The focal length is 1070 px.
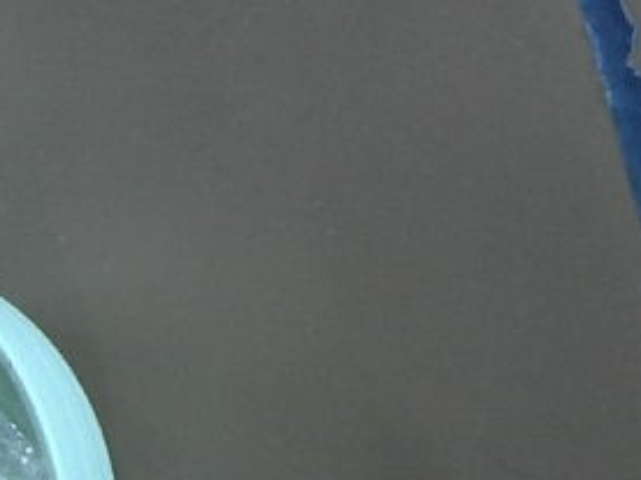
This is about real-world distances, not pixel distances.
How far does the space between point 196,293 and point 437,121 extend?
0.241ft

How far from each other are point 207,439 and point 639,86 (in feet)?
0.427

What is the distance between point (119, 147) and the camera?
10.88 inches

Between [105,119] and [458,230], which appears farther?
[105,119]

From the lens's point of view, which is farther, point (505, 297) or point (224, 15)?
point (224, 15)

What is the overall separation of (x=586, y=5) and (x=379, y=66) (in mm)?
49

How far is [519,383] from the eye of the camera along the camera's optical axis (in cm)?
24.0

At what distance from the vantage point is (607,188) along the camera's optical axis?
235 millimetres

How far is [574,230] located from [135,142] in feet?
0.367

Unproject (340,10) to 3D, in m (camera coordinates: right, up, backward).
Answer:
(0.005, 0.056, -0.257)

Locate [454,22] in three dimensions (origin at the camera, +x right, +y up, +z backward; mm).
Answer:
(31, 51, -248)

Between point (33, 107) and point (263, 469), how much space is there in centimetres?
11.4

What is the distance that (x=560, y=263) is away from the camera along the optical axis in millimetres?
238

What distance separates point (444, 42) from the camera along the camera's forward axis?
0.814 feet

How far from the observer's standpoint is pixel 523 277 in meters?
0.241

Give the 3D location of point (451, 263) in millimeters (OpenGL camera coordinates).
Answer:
(30, -5, -246)

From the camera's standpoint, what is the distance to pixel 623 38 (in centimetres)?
23.5

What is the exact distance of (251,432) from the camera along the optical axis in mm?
261

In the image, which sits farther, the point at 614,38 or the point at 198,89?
the point at 198,89

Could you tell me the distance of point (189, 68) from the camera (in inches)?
10.64

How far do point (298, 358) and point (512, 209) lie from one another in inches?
2.42
